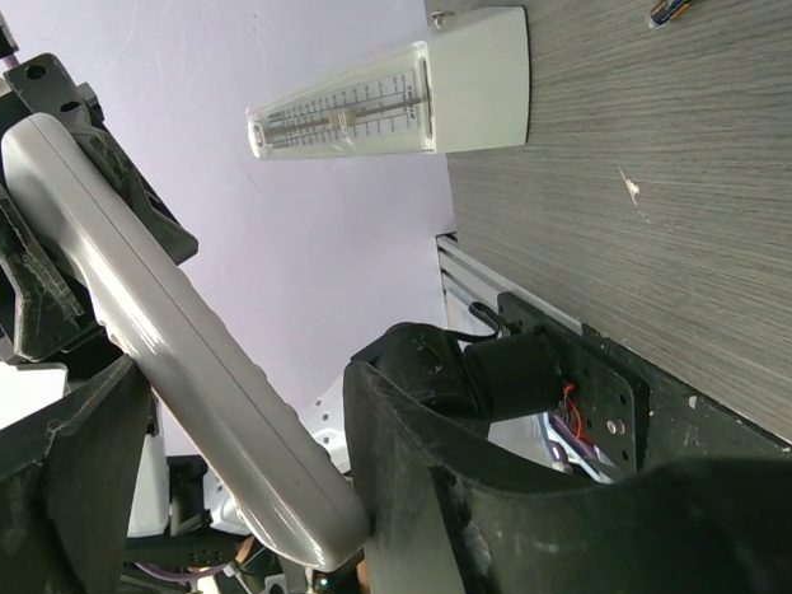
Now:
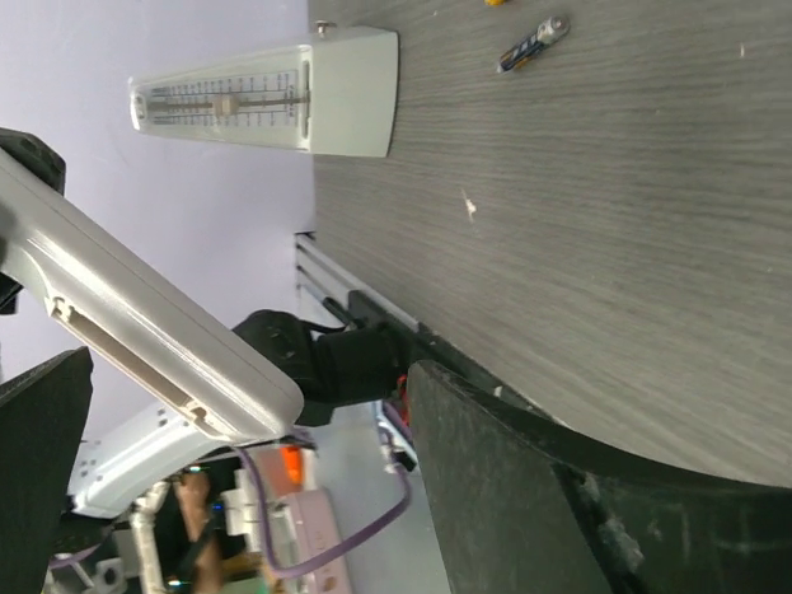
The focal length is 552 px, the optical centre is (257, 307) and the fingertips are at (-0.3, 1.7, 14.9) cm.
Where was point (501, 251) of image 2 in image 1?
[678, 235]
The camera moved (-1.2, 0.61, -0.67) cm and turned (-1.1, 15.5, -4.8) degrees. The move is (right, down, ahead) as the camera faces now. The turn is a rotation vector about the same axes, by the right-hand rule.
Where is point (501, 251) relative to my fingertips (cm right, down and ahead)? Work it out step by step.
Same point in image 1: (678, 235)
Lens distortion: small, but the parallax is too slight for a reliable depth
Estimated depth ≈ 31.8 cm
Right of the camera ≈ 14.2 cm
Down from the camera ≈ -3.3 cm
From the fingertips = (right, down, depth) − fingertips = (14.2, -3.3, 31.8) − (-0.3, 1.7, 14.9) = (14.5, -5.0, 16.9) cm
Would closing now pinch that exact spot? no
